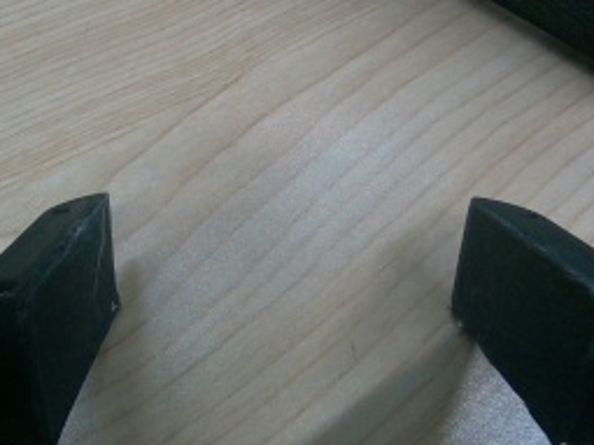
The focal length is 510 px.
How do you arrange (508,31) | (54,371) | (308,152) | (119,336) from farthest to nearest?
(508,31), (308,152), (119,336), (54,371)

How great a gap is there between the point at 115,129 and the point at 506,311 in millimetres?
93

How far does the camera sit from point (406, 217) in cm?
11.7

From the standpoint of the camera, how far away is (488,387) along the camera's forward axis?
102 mm

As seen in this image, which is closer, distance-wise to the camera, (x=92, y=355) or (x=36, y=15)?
(x=92, y=355)

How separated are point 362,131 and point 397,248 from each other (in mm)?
31

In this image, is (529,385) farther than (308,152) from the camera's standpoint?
No

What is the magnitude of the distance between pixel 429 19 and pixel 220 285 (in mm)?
97

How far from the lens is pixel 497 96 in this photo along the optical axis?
0.136 metres

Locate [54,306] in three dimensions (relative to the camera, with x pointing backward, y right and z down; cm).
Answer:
(-6.4, -3.2, 1.1)

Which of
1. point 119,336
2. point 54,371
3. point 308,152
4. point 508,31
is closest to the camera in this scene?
point 54,371

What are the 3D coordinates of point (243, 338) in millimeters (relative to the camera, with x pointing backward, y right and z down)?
(-101, -11, 23)

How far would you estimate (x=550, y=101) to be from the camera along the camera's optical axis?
13.6 cm

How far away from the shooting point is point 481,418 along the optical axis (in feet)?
0.326

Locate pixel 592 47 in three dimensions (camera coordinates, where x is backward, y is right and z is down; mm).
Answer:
(-135, 74, -44)

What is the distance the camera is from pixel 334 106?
0.423 feet

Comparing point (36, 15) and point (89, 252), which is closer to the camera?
point (89, 252)

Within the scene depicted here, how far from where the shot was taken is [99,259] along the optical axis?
0.261 ft

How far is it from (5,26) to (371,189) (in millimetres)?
109

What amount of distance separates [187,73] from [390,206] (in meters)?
0.062

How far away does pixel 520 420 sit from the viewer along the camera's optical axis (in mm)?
100

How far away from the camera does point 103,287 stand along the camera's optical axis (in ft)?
0.267

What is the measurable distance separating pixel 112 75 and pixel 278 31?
0.047m
